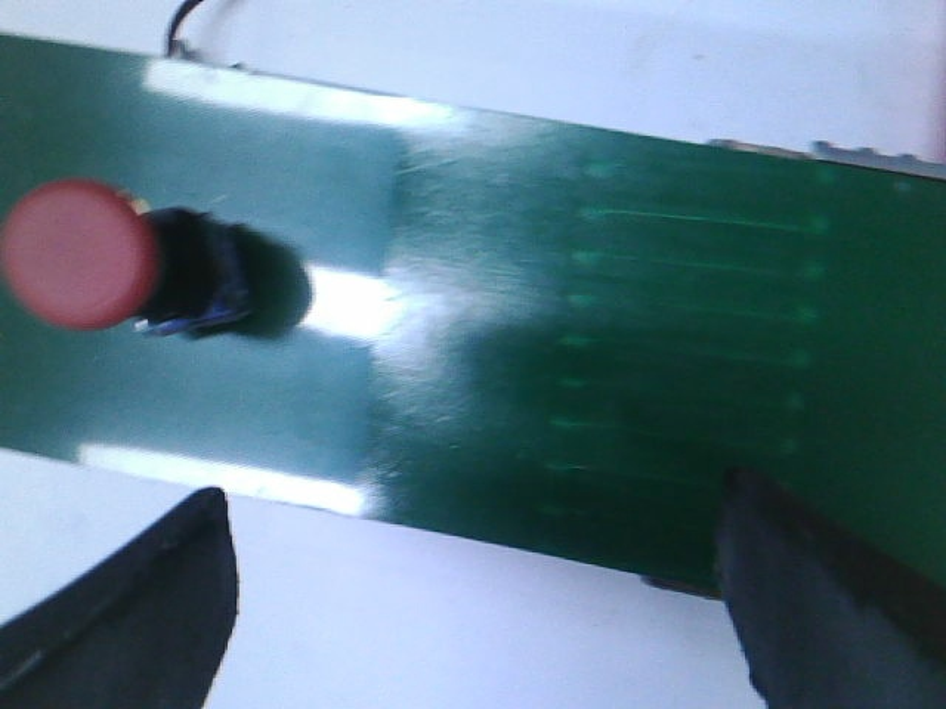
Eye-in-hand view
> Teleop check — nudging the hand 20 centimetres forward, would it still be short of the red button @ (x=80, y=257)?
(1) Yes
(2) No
(2)
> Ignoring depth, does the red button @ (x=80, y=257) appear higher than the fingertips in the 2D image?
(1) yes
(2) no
(1)
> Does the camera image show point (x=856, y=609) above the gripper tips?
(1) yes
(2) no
(2)
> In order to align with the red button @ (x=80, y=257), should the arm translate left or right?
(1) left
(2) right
(1)
